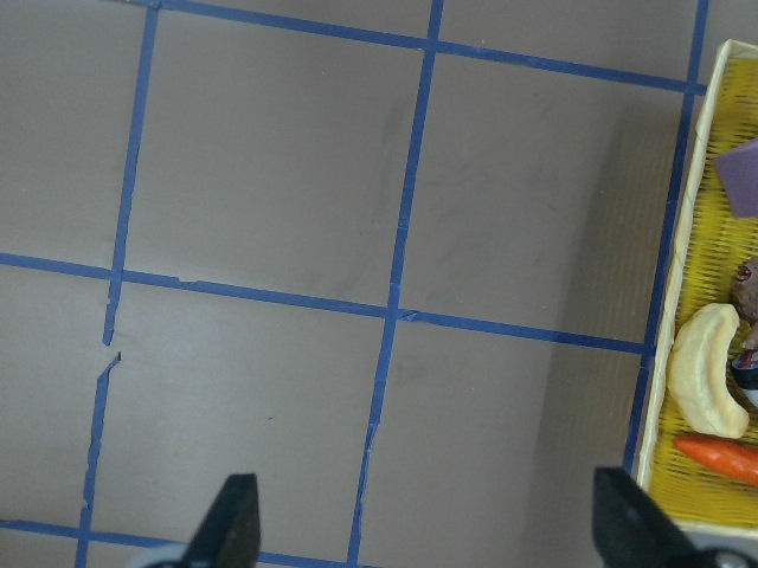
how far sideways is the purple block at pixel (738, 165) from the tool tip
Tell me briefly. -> Taken left-right from the claw, the purple block at pixel (738, 165) is located 28.0 cm right.
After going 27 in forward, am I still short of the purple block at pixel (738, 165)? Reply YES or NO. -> NO
